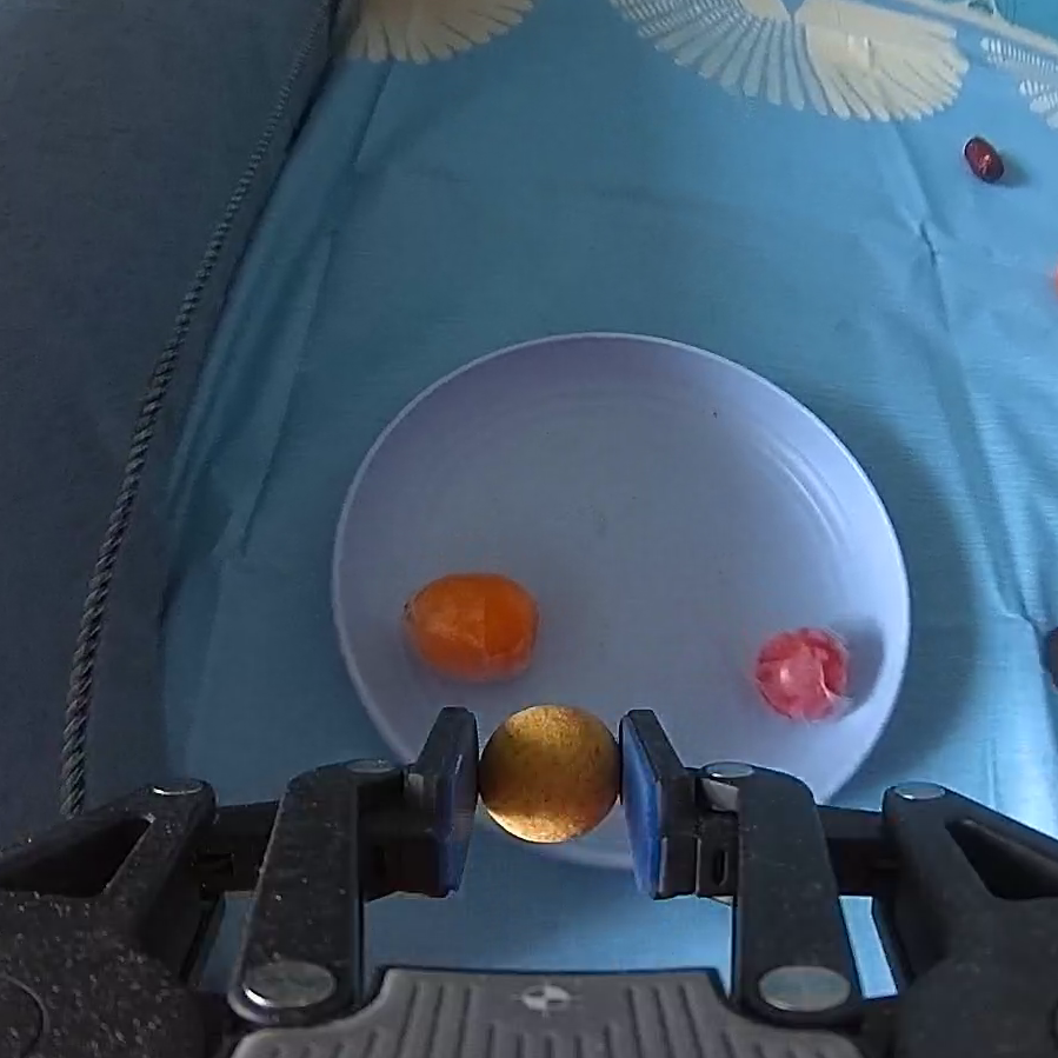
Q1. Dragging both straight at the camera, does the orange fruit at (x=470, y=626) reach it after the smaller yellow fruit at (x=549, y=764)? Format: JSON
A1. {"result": "yes"}

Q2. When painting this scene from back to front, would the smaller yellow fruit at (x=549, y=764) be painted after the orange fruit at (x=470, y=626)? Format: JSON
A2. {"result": "yes"}

